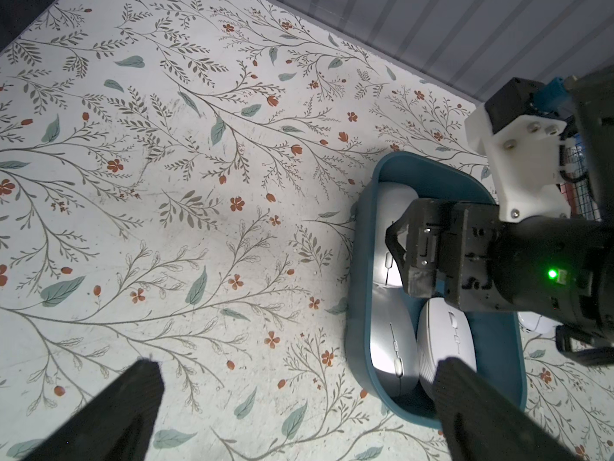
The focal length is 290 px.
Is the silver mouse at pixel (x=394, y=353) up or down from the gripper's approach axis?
down
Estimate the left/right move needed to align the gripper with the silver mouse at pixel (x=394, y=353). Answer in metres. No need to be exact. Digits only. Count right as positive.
+0.10
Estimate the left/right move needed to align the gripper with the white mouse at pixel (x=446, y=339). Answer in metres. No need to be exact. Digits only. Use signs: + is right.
+0.16
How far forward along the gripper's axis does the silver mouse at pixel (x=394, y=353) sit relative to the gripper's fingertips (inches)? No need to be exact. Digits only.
5
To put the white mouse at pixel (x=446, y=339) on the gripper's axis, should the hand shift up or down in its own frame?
down
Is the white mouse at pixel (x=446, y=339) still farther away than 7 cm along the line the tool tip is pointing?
yep
